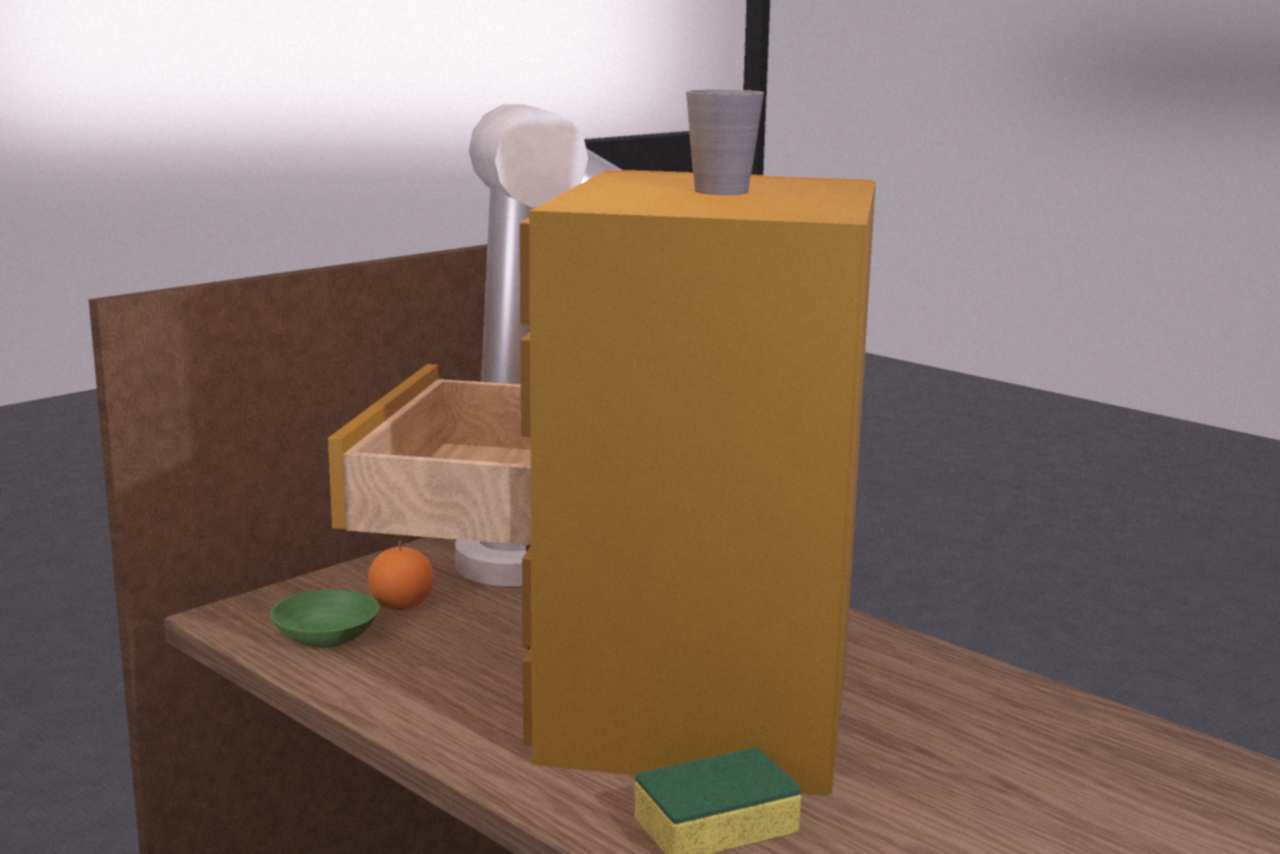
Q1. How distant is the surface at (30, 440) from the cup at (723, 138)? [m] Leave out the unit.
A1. 4.47

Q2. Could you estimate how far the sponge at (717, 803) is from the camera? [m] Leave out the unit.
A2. 1.14

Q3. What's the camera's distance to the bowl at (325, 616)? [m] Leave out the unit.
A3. 1.55

